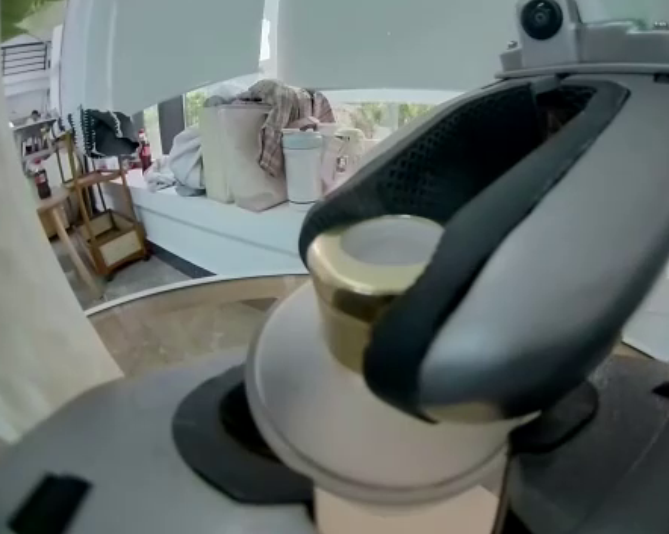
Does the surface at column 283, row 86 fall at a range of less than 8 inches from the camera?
No
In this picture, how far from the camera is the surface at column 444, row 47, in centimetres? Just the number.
34.3
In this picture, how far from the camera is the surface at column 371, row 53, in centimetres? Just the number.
42.9
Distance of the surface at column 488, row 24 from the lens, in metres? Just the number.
0.261
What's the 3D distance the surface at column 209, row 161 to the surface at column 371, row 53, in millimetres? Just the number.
517
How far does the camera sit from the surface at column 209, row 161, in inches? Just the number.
21.8
